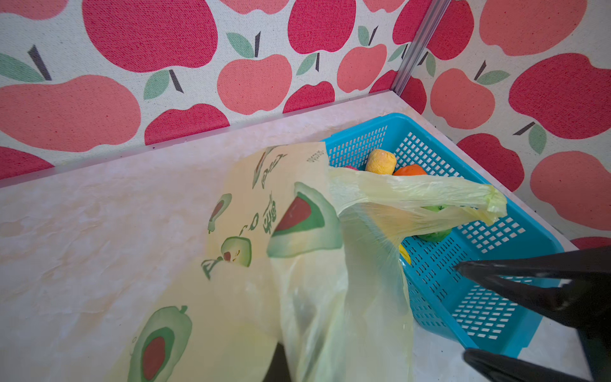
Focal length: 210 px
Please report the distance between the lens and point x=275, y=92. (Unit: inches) 21.7 inches from the camera.
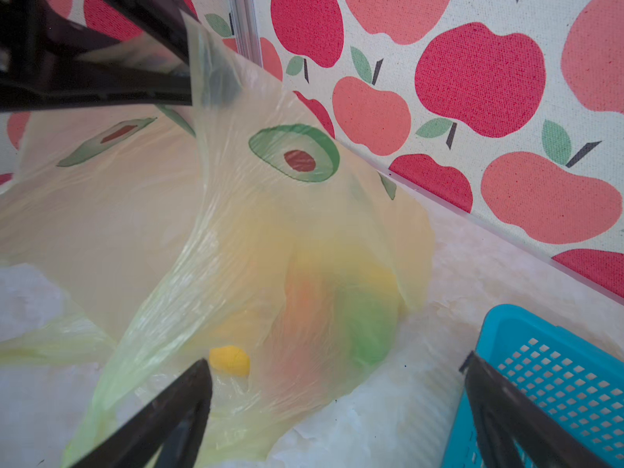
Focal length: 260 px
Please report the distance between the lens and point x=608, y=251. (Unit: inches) 14.5 inches from the camera.
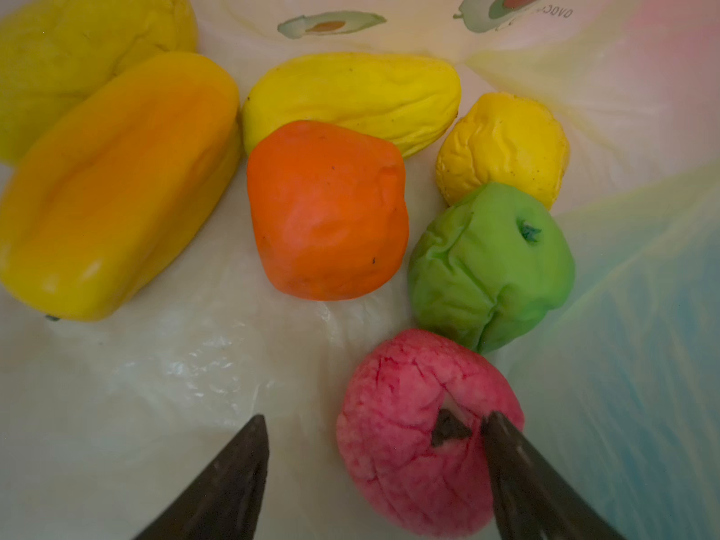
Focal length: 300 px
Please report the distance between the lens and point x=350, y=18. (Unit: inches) 9.4 inches from the camera.
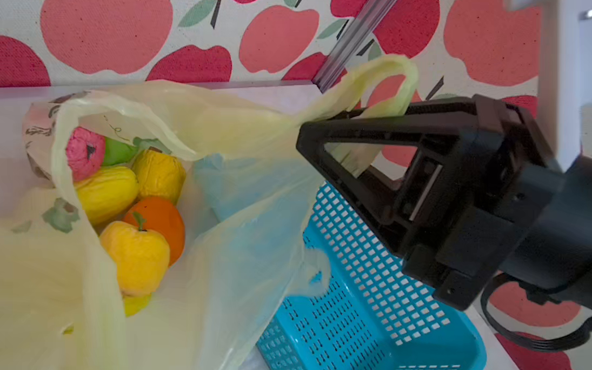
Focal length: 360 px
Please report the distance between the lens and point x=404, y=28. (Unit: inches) 32.2 inches from the camera.
